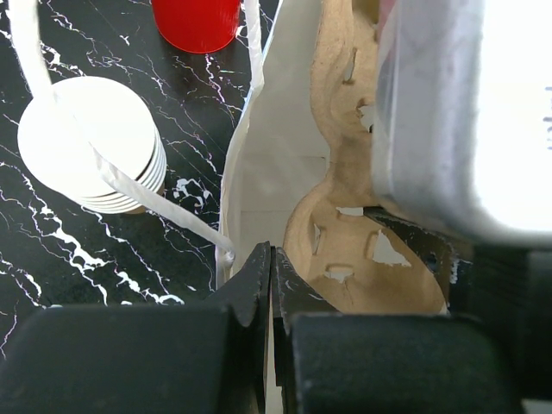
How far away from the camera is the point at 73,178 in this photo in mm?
226

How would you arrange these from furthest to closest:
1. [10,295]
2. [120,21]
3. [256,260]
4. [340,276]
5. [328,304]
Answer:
[120,21]
[10,295]
[340,276]
[256,260]
[328,304]

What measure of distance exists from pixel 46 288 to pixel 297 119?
1.150ft

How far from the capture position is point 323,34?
0.149m

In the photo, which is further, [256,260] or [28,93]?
[28,93]

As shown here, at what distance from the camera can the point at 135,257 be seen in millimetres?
369

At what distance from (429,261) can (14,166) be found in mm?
420

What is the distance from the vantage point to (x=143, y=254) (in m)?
0.371

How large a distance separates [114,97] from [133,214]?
166 mm

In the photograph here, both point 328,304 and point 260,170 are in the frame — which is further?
point 260,170

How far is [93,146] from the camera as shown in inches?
9.14

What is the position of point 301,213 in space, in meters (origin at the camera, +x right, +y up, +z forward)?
(0.012, -0.002, 0.170)

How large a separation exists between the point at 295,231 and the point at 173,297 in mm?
250

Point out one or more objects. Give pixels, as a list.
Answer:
- white housing (466,113)

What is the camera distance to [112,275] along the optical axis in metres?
0.361

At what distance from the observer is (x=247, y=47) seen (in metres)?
0.436

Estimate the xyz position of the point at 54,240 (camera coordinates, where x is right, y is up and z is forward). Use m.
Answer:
(-0.238, -0.032, 0.356)

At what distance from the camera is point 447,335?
0.032 m
